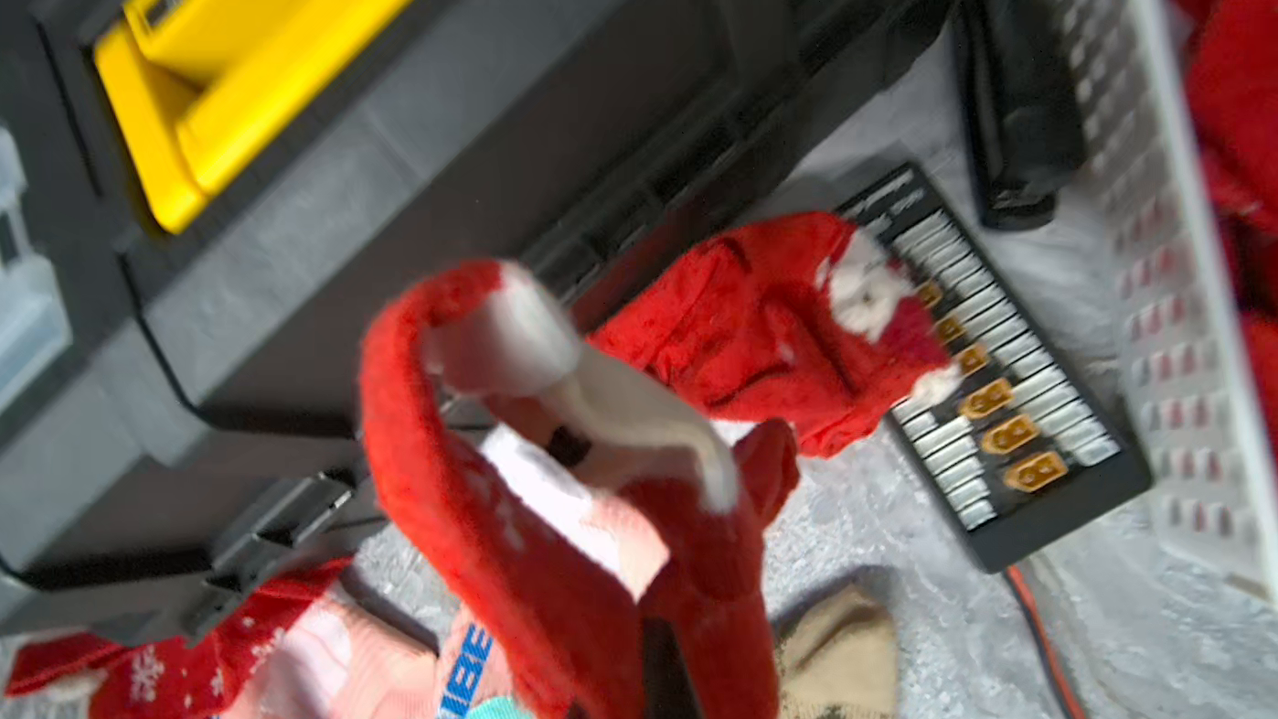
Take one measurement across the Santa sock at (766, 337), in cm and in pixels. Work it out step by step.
True size: about 9.6 cm
Edge pixels: (715, 238), (828, 457)
Size in pixels = sqrt((828 - 715)^2 + (457 - 238)^2) = 246 px
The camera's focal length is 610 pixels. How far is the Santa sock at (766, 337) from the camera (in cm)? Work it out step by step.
Distance = focal length * true size / size in pixels = 610 * 9.6 / 246 = 23.8 cm
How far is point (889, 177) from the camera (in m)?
0.27
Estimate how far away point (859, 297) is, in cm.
23.8
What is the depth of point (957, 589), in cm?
24.4
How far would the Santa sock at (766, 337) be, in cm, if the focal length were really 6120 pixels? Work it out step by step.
Distance = focal length * true size / size in pixels = 6120 * 9.6 / 246 = 238.8 cm
